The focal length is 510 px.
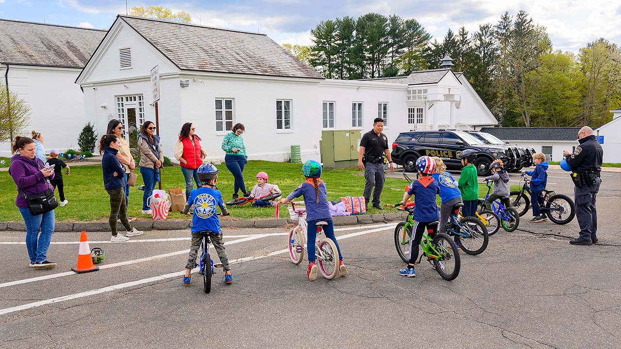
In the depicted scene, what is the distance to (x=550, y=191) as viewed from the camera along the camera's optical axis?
10484mm

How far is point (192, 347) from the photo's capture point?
182 inches

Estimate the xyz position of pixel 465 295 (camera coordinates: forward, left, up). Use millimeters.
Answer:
(6016, -1830, -1440)

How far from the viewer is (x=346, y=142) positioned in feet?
72.5

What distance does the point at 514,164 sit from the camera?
19.8 metres

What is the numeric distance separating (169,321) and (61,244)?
14.6 feet

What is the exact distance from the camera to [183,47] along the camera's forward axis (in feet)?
76.5

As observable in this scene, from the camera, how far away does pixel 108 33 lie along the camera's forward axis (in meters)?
24.4

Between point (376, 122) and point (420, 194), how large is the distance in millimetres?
4653

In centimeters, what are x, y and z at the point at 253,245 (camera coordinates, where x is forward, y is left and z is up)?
(863, 96, -120)

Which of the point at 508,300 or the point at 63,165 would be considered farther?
the point at 63,165

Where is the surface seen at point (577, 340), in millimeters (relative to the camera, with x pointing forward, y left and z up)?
(4750, -2498, -1550)

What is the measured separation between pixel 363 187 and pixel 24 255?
9.59 m

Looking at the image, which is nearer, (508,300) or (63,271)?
(508,300)

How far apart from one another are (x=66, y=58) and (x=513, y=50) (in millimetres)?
48881

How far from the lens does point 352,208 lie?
10.8 m

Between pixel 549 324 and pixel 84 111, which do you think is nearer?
pixel 549 324

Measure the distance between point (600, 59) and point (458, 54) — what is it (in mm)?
17426

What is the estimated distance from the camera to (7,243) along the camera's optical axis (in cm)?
880

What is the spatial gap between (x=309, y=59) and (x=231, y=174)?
5506 centimetres

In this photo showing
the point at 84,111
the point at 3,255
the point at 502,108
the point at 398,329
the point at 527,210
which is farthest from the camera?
the point at 502,108

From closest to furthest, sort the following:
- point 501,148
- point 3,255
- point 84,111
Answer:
point 3,255, point 501,148, point 84,111

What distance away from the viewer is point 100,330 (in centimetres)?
501
